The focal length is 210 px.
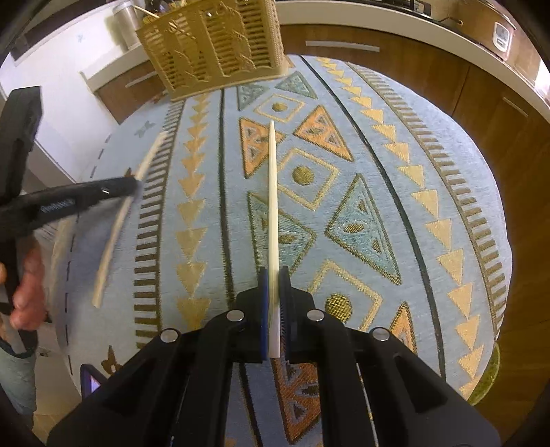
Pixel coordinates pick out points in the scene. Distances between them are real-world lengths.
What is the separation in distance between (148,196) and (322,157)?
6.60 inches

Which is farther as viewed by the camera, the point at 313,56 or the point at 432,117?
the point at 313,56

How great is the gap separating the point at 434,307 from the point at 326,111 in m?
0.200

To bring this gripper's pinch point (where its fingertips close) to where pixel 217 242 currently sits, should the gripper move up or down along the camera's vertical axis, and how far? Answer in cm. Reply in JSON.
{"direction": "up", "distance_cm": 2.3}

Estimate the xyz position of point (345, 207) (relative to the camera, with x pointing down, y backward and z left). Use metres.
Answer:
(-0.012, -0.144, -0.051)

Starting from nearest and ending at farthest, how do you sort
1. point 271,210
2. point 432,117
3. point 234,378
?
point 234,378, point 271,210, point 432,117

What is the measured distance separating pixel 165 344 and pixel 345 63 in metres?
0.371

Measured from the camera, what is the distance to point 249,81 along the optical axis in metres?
0.240

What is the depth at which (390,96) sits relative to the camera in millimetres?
193

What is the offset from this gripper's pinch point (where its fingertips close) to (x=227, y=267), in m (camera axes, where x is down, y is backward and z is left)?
(-0.007, -0.010, 0.033)

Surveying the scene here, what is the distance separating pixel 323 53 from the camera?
0.300 m

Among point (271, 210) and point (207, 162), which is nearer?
point (271, 210)

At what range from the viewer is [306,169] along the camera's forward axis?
16.3 cm

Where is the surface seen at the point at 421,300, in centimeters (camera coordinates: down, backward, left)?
(5.0, -10.8, -9.7)

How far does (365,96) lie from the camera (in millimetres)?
197

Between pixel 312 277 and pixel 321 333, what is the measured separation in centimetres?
6.0

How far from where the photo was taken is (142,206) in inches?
7.02

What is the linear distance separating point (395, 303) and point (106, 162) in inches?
14.95

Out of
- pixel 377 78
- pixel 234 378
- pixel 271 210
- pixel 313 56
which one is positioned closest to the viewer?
pixel 234 378

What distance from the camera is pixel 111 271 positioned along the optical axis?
0.504 feet

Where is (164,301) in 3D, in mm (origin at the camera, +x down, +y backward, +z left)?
(58, -135, 81)

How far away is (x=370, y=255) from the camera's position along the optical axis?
12.7 centimetres

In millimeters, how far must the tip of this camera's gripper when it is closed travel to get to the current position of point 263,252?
22

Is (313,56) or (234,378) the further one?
(313,56)

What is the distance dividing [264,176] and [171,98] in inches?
9.43

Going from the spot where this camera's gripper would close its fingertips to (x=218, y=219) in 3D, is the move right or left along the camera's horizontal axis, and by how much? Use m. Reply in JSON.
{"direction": "left", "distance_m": 0.043}

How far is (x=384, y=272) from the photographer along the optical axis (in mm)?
121
